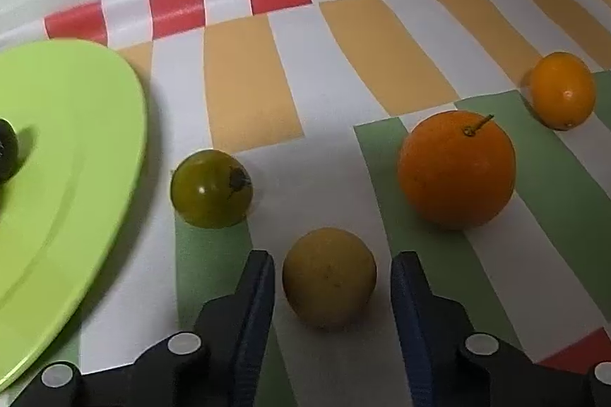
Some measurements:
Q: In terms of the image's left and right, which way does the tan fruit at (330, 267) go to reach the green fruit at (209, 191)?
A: Left
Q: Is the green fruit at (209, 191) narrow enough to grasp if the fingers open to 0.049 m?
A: Yes
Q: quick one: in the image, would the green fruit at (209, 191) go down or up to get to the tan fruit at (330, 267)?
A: Down
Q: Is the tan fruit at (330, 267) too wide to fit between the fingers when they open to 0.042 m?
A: No
